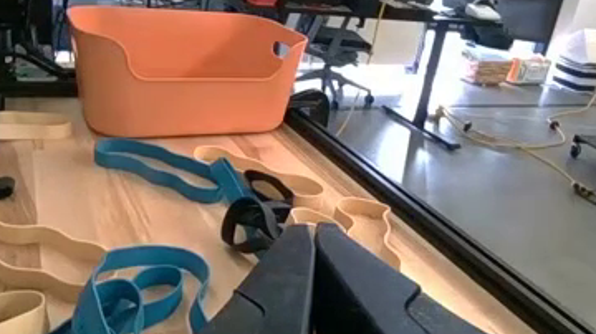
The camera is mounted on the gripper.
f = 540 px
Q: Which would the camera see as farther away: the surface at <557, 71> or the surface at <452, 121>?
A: the surface at <557, 71>
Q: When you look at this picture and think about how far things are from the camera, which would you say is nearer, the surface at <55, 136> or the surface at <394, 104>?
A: the surface at <55, 136>
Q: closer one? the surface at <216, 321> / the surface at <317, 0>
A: the surface at <216, 321>
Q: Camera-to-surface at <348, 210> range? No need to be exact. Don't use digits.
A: fifty-one centimetres
